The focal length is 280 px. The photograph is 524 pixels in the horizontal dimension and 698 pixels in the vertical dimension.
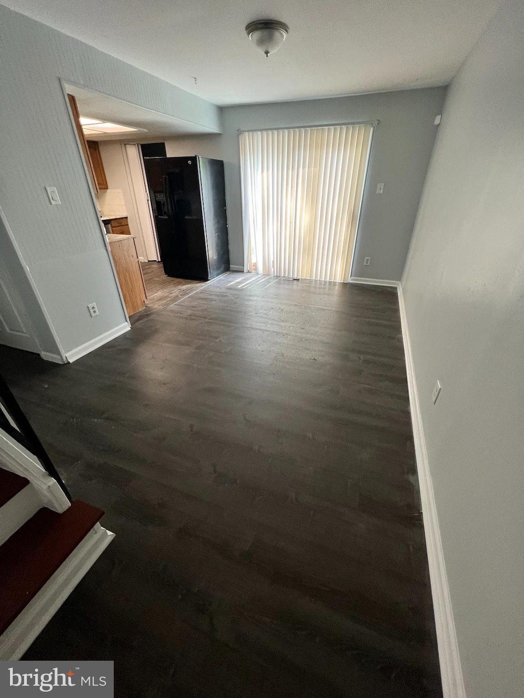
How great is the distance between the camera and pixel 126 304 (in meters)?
3.48

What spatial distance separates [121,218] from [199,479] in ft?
18.8

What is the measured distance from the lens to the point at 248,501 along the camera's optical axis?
142 cm

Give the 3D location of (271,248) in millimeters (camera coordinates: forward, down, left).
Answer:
(4742, -1700, -160)

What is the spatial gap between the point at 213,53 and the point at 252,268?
2.89 m

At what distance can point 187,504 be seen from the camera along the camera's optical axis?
1410mm

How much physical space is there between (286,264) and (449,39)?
9.75 feet

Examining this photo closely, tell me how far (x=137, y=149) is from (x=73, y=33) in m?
3.46

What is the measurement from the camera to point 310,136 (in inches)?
150

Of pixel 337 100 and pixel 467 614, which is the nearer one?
pixel 467 614

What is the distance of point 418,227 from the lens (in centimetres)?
338

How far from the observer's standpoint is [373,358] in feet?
8.57

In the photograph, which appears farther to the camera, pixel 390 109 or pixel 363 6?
pixel 390 109

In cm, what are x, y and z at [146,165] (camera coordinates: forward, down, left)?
(423, -275, 174)

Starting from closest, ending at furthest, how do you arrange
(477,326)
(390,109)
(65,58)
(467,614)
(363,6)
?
(467,614) < (477,326) < (363,6) < (65,58) < (390,109)

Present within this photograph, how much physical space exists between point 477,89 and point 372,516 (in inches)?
106

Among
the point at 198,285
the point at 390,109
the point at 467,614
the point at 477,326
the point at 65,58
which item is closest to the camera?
the point at 467,614

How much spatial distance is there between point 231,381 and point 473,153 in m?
2.18

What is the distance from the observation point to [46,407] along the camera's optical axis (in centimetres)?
201

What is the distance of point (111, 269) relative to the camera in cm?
285

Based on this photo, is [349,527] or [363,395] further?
[363,395]

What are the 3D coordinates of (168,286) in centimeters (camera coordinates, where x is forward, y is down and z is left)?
(458, -103, 152)

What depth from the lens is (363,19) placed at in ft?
6.12
